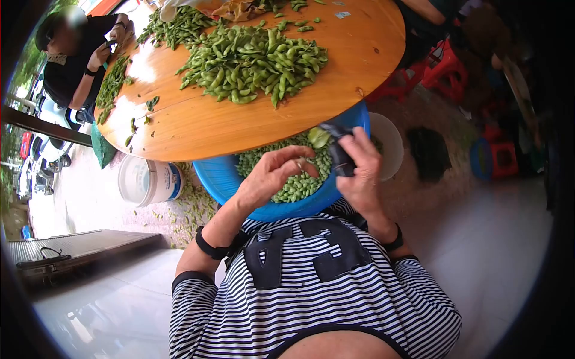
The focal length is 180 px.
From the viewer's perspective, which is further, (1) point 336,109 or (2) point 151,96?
(2) point 151,96

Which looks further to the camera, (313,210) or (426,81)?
(426,81)

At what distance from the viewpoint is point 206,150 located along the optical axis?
0.33 metres

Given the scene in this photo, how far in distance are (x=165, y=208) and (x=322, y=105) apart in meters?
1.18

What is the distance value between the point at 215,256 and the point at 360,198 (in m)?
0.28

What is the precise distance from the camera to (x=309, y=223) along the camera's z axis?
0.31 m

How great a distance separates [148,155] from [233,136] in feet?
0.70

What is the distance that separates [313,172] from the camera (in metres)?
0.31

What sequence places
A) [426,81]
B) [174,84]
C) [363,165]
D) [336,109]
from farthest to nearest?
[426,81] > [174,84] > [336,109] > [363,165]

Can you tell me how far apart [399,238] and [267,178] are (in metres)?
0.27

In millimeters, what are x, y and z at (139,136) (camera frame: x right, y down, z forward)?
(-331, -79, 341)

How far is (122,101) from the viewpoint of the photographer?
35.7cm

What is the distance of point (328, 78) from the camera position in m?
0.32

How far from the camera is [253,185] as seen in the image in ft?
0.87

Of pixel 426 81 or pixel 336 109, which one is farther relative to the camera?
pixel 426 81

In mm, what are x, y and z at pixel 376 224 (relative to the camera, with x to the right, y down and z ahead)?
(157, 88, 252)

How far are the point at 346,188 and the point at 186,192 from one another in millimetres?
1077

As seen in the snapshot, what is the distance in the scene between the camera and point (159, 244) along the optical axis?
1001 millimetres

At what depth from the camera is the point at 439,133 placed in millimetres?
927

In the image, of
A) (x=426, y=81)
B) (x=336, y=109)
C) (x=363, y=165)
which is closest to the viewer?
(x=363, y=165)

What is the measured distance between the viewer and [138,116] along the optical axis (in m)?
0.35

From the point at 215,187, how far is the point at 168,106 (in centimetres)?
21.6

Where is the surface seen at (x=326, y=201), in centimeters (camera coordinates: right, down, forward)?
(9.4, 6.3, 34.5)
